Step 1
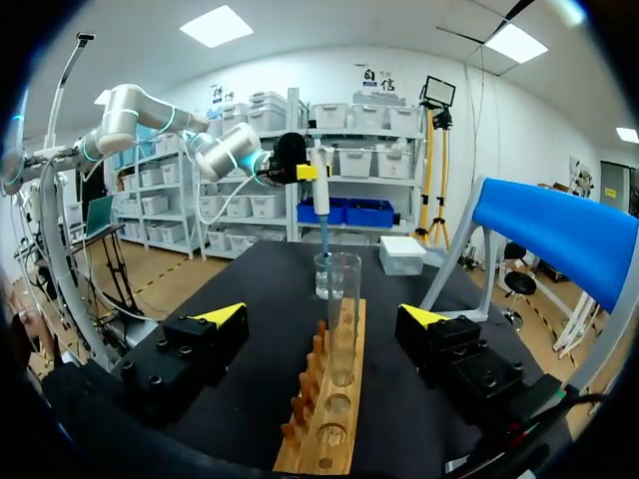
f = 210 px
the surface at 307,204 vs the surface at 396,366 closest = The surface at 396,366.
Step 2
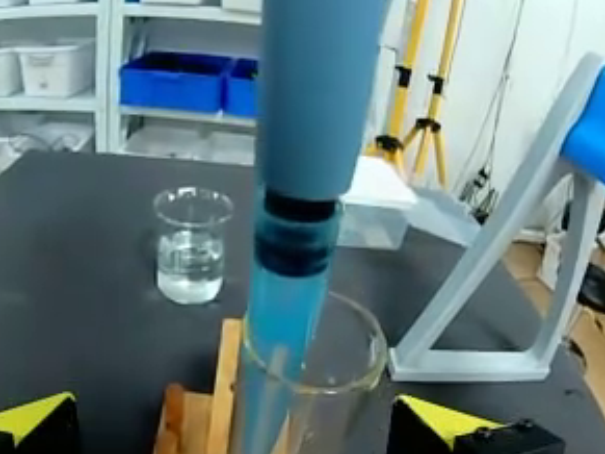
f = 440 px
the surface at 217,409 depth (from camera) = 18 cm.
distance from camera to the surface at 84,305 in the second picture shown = 33 cm.
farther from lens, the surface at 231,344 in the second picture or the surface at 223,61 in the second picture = The surface at 223,61 in the second picture.
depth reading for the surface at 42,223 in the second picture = 42 cm.
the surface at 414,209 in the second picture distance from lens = 53 cm.
